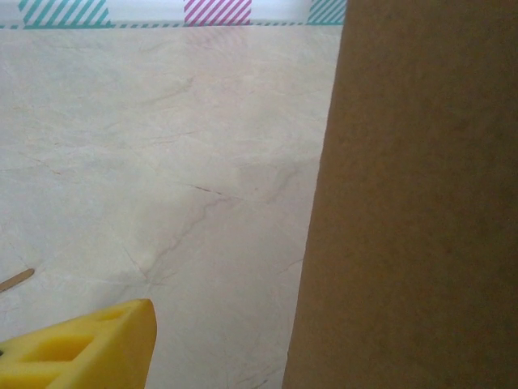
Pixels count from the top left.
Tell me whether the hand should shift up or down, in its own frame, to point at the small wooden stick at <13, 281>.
down
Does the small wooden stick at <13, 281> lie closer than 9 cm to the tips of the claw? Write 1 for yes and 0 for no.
0
